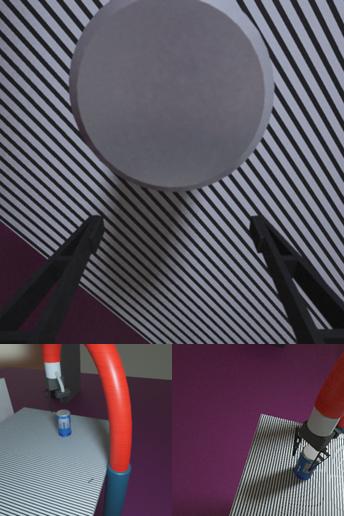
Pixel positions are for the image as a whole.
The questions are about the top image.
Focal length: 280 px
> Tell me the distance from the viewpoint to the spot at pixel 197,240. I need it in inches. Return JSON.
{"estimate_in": 10}
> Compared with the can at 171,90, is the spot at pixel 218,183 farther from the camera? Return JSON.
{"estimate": true}
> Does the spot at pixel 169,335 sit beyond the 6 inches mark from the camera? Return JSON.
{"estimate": true}
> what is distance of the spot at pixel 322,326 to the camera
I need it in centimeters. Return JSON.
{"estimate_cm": 30}
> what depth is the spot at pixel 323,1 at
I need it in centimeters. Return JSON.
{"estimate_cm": 18}
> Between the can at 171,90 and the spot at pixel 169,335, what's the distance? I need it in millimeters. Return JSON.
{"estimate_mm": 306}
